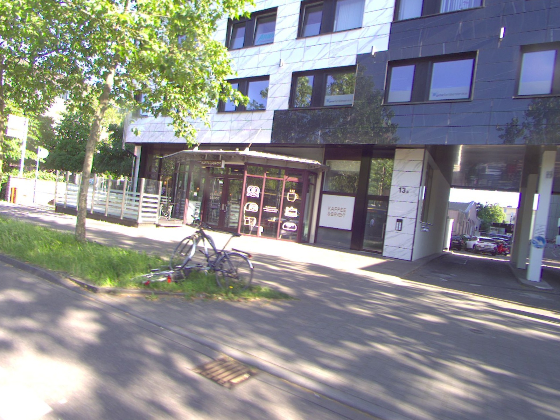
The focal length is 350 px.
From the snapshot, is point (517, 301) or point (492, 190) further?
point (492, 190)

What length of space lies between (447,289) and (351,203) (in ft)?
22.0

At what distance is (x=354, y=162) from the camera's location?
15374 mm

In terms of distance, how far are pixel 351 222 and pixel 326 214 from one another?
48.9 inches

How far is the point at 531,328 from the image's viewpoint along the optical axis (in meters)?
5.91

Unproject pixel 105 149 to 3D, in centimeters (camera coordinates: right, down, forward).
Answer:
(-1686, -560, 3337)

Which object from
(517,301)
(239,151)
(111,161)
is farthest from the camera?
(111,161)

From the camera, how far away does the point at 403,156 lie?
44.8ft

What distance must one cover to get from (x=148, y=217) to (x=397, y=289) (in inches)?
478

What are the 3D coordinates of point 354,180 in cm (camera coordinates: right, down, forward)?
(404, -154, 1874)

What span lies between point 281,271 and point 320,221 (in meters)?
7.36

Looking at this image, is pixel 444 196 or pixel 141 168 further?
pixel 141 168

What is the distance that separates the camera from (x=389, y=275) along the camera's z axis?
9.67 meters

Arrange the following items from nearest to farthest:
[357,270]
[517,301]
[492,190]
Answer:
[517,301]
[357,270]
[492,190]

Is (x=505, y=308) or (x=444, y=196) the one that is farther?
(x=444, y=196)

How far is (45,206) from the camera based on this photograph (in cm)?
2141

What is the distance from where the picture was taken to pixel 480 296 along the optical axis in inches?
326

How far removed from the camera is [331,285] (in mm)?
7475

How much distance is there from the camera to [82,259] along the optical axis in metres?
6.24

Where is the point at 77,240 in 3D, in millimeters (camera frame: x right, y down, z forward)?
(-4645, 689, 7893)

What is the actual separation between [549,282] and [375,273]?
23.9 ft

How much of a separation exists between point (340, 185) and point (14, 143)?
23.2 m

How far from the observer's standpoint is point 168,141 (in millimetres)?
19110
